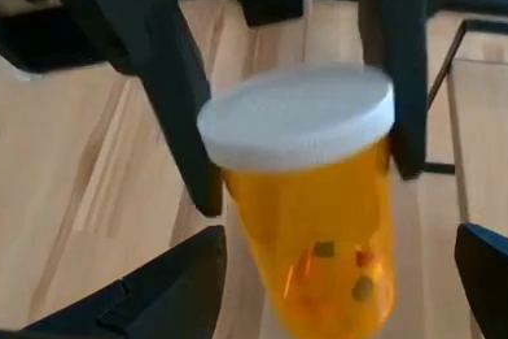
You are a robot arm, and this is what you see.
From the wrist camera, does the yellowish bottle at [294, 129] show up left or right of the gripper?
left

